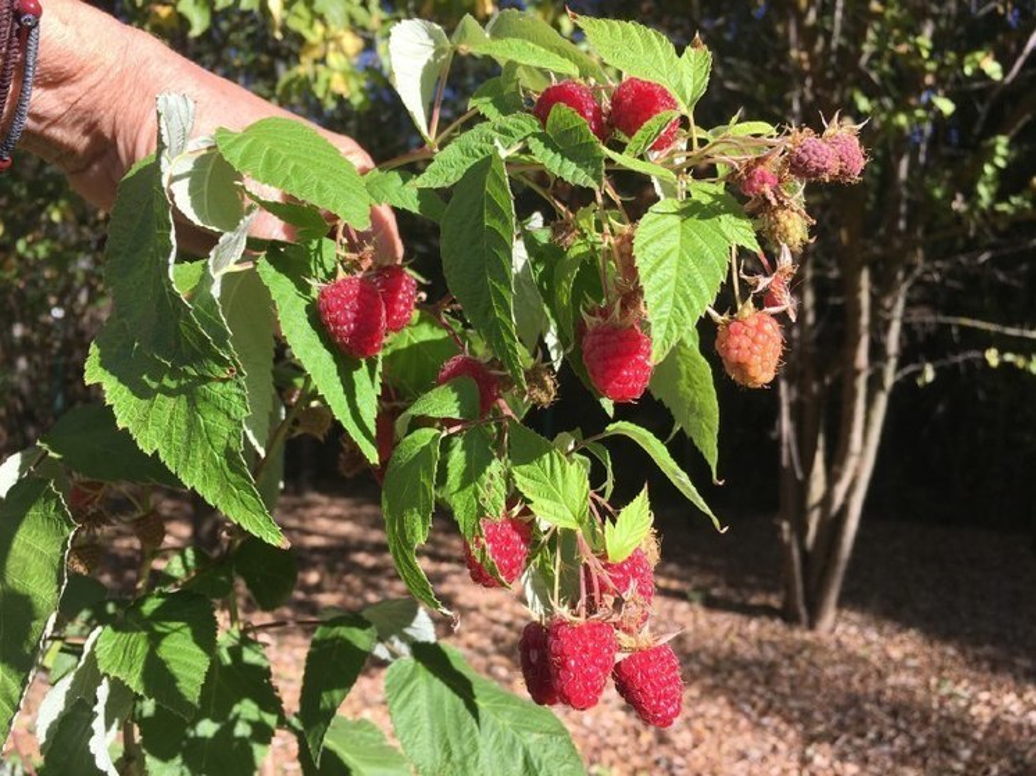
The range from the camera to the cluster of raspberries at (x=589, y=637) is 46 cm.
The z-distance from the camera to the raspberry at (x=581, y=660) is 46 cm.
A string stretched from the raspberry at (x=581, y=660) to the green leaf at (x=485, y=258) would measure 12 cm.
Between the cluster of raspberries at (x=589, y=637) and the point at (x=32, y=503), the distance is 18 cm.
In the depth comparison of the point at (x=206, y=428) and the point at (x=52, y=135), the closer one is the point at (x=206, y=428).
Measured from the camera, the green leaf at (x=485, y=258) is 43 cm away.
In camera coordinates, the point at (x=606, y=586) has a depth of 48 cm.
